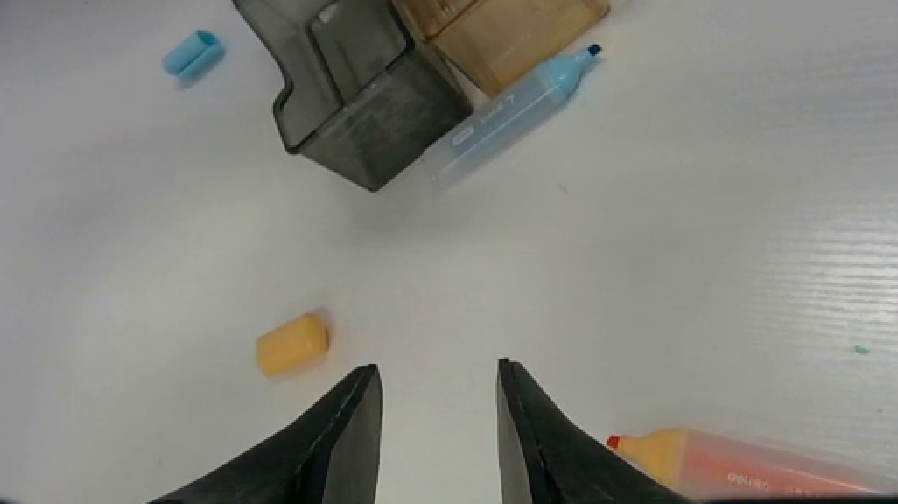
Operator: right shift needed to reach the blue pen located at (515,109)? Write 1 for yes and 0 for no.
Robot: 1
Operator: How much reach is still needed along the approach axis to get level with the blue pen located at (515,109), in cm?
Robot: roughly 19.8 centimeters
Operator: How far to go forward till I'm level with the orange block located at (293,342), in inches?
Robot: roughly 5.1 inches
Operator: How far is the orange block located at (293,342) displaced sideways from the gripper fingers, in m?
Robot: 0.082 meters left
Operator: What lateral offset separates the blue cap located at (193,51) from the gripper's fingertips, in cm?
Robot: 17.9 centimeters left
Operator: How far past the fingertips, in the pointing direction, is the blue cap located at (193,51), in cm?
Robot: roughly 35.2 centimeters
